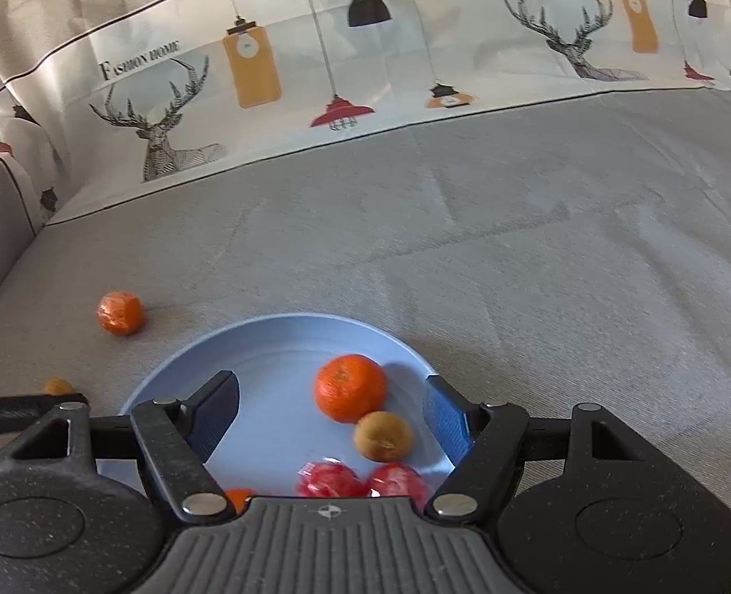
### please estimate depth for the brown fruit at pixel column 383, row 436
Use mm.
Around 194 mm.

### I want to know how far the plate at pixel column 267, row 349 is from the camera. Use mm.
Around 255 mm.

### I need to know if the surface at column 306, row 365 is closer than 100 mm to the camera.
No.

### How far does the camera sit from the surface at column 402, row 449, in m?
Around 0.193 m.

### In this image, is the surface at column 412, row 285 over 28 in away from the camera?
No.

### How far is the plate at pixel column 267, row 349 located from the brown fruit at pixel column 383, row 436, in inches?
Around 3.9 in.

